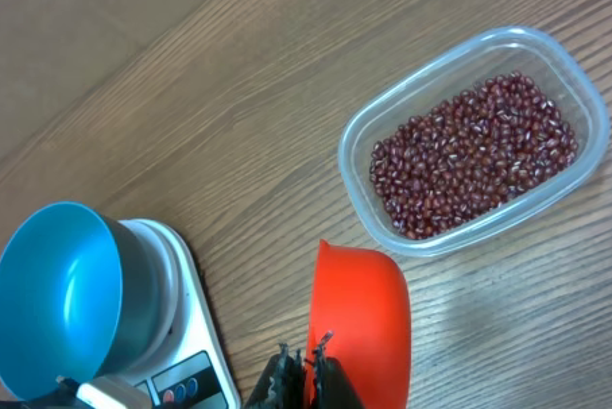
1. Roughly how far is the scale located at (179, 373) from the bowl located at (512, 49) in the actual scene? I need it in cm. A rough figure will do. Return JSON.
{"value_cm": 37}
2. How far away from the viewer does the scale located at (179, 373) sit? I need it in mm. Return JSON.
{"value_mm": 393}
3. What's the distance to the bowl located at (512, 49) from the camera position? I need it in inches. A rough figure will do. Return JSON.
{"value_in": 11}
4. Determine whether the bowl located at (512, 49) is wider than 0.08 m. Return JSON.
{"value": true}
